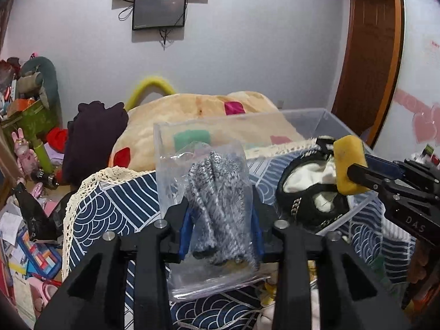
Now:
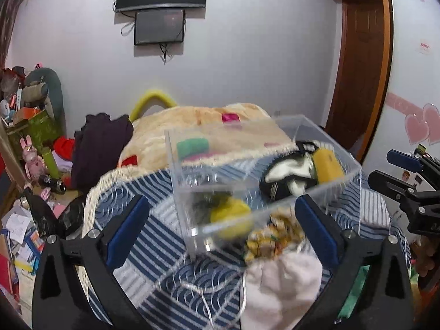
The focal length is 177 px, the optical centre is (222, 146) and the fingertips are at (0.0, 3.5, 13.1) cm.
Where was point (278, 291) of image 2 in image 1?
out of view
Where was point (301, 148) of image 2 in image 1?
[324, 148]
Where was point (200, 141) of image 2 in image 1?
[200, 133]
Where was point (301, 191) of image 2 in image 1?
[328, 206]
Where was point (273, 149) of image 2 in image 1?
[287, 146]
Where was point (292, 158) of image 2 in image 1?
[313, 160]
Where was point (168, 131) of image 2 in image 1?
[159, 126]
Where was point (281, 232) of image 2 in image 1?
[312, 271]
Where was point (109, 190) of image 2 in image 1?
[89, 198]
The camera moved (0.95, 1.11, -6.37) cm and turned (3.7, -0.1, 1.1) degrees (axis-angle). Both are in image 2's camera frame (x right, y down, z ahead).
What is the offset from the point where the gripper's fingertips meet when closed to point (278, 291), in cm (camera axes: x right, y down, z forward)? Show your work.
Match in image 1: out of view, so can't triangulate
Estimated depth: about 11.4 cm
Right of the camera: about 5.1 cm
Down from the camera: about 13.1 cm
From the fingertips = (right, down, depth) - fingertips = (5.1, 13.1, 11.4) - (0.0, 3.5, 13.1) = (5.1, 9.6, -1.7) cm
Would the fingertips close on that exact spot? no
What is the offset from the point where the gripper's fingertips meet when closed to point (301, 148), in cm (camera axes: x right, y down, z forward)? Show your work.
Match in image 1: (324, 148)
Lens distortion: too large to triangulate
Estimated depth: about 29.2 cm
Right of the camera: about 14.1 cm
Down from the camera: about 0.4 cm
From the fingertips = (right, down, depth) - fingertips = (14.1, 0.4, 29.2) - (0.0, 3.5, 13.1) = (14.1, -3.1, 16.1) cm
Would the fingertips close on that exact spot? no
